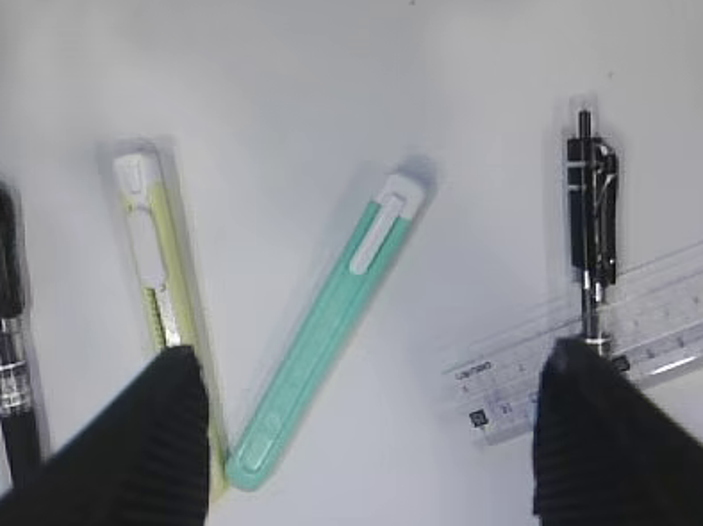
Depth comparison of the spot at pixel (571, 393) and the spot at pixel (109, 521): the farther is the spot at pixel (571, 393).
The distance between the lens and the spot at pixel (181, 220) is 13 inches.
Between the spot at pixel (611, 459) and the spot at pixel (418, 136), the distance is 9 inches.
The camera depth at the spot at pixel (395, 325) is 12 inches.
Along the camera's viewing axis, the spot at pixel (52, 186) is 13 inches out.
The spot at pixel (418, 136) sits 12 inches from the camera.
